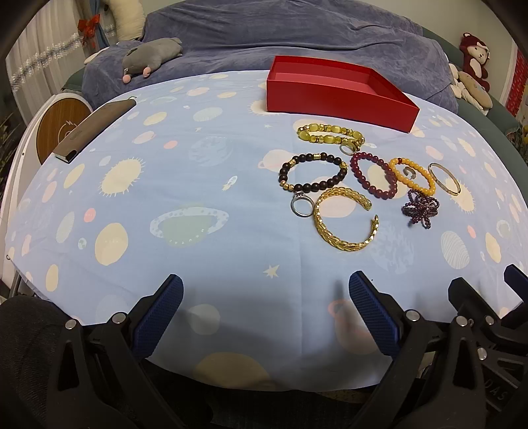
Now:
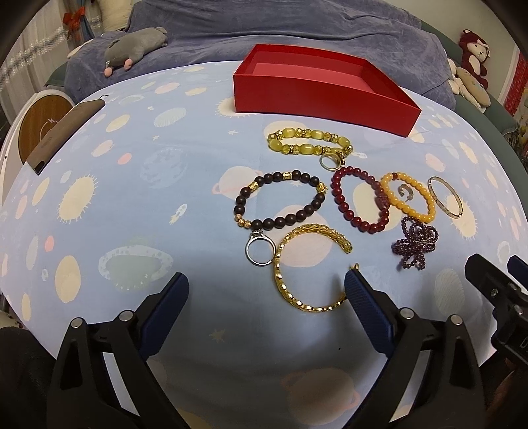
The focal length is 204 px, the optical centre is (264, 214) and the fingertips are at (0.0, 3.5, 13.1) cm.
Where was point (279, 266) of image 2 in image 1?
[319, 214]
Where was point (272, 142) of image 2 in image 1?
[302, 133]
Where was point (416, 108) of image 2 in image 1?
[415, 107]
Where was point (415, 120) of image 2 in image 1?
[415, 118]
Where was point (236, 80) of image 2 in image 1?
[268, 84]
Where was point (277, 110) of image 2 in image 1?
[300, 110]
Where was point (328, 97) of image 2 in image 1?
[341, 100]
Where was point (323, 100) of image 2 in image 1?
[338, 103]
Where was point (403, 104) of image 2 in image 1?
[403, 104]
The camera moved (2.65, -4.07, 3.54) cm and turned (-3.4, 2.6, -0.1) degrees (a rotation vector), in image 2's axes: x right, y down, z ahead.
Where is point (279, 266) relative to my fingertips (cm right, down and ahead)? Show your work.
Match in image 1: (319, 214)
Lens distortion: small
Corrected for the turn = (319, 214) rotated by (3.4, -2.6, 0.1) degrees = (309, 202)
Shift in y = 202 − 266 = -64 px
Pixels from centre = 202 − 214 = -12 px
Depth = (focal length × move down − pixels from centre × move ahead) ÷ shift = (204 × (-4.07) − (-12) × 3.54) ÷ (-64) = (-830.28 − (-42.48)) ÷ (-64) = -787.8 ÷ (-64) = 12.3 cm
Right of the camera = (x − centre x) × depth ÷ focal length = (279 − 264) × 12.3 ÷ 204 = 0.9 cm
Down from the camera = (y − centre y) × depth ÷ focal length = (266 − 214) × 12.3 ÷ 204 = 3.1 cm
Offset = (right, down, depth) − fingertips = (0.9, 3.1, 12.3) − (0.0, 3.5, 13.1) = (0.9, -0.4, -0.8) cm
Would closing now pinch that exact spot? yes
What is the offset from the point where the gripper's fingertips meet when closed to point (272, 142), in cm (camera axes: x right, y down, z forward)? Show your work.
Match in image 1: (302, 133)
Lens distortion: too large to triangulate
Depth by eye ≈ 18.4 cm
Right of the camera ≈ 0.8 cm
Down from the camera ≈ -6.8 cm
Offset = (right, down, depth) − fingertips = (0.8, -6.8, 18.4) − (0.0, 3.5, 13.1) = (0.8, -10.3, 5.3) cm
Would closing now pinch that exact spot? no
